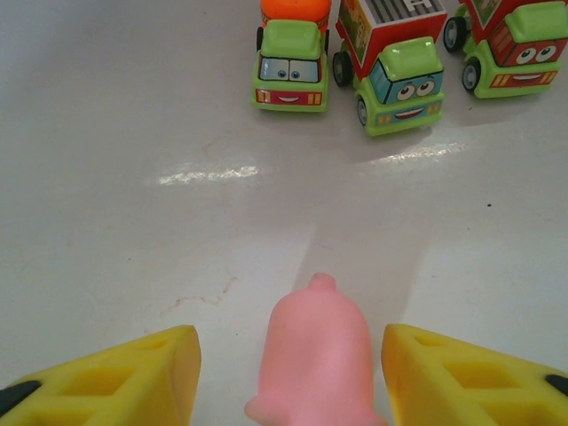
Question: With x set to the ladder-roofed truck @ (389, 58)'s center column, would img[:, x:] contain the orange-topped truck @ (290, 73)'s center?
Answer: no

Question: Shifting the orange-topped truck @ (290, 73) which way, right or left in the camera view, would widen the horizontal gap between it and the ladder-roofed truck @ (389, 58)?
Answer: left

